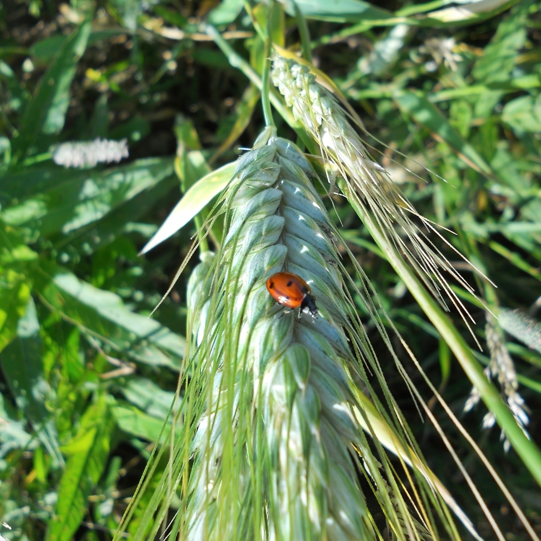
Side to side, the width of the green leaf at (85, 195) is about 1.8 cm.
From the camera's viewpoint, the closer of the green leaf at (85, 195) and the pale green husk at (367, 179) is the pale green husk.
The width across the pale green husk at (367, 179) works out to 1.1 cm.
